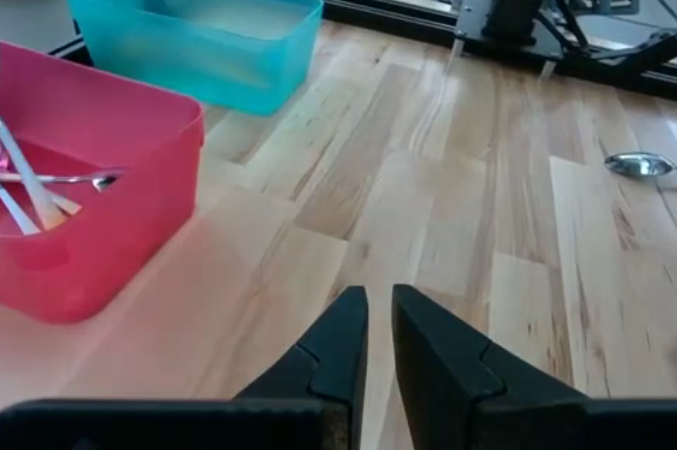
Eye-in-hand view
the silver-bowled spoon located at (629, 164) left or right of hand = Right.
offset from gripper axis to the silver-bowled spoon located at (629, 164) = 0.24 m to the right, then 0.03 m down.
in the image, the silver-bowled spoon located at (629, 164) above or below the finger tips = Above.
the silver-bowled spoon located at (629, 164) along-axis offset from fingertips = 0.29 m.
